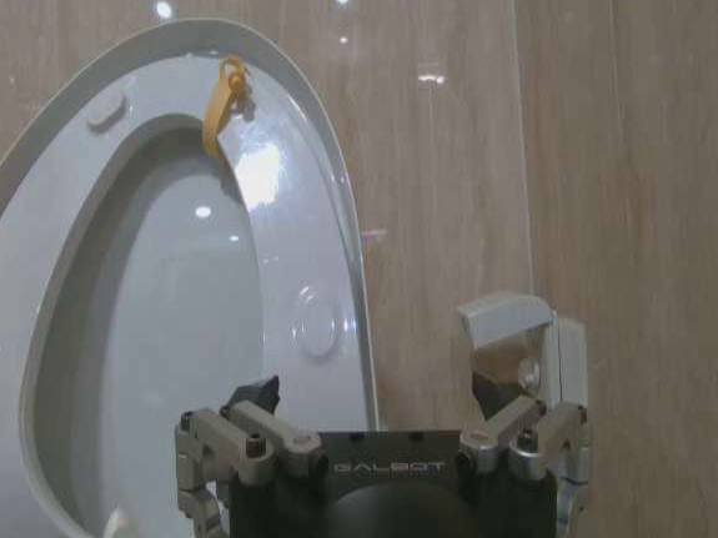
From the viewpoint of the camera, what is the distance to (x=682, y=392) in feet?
1.419

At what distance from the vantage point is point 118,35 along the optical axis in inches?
27.27

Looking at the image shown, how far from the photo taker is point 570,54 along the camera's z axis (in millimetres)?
627

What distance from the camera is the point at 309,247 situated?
34.7cm

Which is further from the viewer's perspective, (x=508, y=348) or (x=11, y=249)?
(x=508, y=348)

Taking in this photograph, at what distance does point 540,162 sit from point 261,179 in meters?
0.462

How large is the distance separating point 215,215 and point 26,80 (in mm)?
554

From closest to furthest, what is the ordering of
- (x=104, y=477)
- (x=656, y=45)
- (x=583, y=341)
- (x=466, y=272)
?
(x=104, y=477), (x=656, y=45), (x=583, y=341), (x=466, y=272)

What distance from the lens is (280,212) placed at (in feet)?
1.174

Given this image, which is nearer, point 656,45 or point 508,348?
point 656,45

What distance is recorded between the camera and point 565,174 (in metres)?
0.628

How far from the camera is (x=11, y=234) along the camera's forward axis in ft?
1.214

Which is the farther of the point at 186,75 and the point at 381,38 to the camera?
the point at 381,38

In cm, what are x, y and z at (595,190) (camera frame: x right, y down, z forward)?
(33.9, -8.5, 57.7)

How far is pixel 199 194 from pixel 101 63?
0.166 m

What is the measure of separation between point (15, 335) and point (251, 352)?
19.0cm

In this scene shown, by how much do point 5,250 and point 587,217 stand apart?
70.1cm

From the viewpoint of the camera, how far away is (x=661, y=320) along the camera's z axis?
45.7 centimetres

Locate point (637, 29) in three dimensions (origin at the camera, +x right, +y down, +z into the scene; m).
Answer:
(0.331, -0.213, 0.474)

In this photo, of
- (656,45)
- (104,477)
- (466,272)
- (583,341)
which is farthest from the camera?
(466,272)

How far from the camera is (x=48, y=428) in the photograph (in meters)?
0.342

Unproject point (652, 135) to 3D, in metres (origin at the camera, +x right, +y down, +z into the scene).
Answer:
(0.336, -0.115, 0.458)

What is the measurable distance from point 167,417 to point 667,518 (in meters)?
0.552
